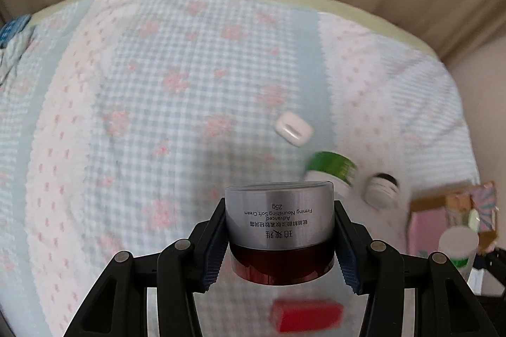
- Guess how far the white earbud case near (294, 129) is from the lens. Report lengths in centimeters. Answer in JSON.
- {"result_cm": 36.1}
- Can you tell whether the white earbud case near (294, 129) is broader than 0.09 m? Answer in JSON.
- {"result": false}
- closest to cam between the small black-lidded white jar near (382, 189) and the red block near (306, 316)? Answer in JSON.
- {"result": "red block"}
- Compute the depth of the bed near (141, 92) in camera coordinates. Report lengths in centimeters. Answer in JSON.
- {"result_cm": 30.8}
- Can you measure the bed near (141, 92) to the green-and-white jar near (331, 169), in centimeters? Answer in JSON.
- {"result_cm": 33.8}
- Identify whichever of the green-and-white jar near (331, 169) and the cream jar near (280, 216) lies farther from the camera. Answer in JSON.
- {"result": "green-and-white jar"}
